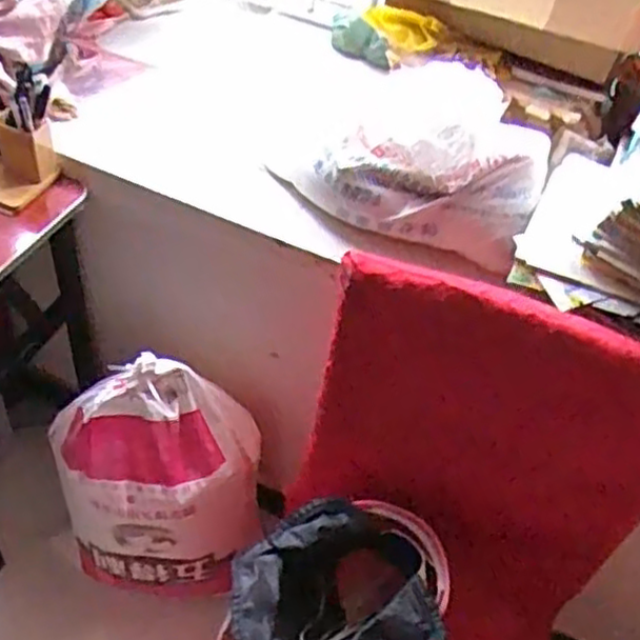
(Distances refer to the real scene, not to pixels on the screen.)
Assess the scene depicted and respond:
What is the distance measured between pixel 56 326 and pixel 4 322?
0.09 meters

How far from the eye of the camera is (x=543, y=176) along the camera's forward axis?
102.5cm

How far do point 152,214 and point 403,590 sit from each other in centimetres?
66.0

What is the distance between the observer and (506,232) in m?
1.04

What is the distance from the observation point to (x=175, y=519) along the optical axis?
3.788 feet

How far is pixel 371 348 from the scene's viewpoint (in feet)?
3.23

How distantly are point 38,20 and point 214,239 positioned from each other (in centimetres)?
40.1

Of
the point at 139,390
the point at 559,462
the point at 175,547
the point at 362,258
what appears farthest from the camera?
the point at 175,547

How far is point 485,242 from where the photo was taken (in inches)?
41.29

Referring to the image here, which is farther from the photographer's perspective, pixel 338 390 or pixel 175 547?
pixel 175 547

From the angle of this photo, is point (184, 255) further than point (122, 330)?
No

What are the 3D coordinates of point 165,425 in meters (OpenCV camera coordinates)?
(-0.236, 0.162, 1.127)

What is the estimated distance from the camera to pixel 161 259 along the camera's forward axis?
121.9 centimetres

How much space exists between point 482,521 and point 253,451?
0.36 metres

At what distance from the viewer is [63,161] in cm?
110.9

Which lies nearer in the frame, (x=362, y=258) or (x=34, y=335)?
(x=362, y=258)

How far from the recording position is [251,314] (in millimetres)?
1251

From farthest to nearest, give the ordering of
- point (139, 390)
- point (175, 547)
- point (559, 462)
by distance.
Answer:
point (175, 547) > point (139, 390) > point (559, 462)

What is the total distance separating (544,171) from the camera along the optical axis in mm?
1035

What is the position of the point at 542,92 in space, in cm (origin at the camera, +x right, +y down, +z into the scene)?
(31.8, -32.7, 111.6)

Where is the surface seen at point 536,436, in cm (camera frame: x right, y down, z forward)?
(27.5, 14.9, 97.8)

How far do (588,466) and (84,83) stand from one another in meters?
0.99

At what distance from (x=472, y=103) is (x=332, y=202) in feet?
0.75
